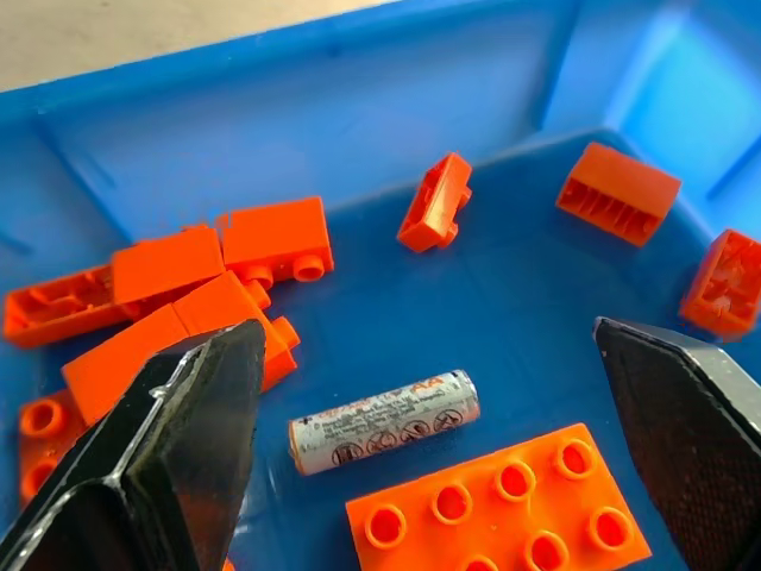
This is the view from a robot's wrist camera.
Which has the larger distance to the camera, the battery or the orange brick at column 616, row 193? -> The orange brick.
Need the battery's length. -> 0.048 m.
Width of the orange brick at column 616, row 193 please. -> 0.031 m.
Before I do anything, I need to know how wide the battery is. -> 0.014 m.
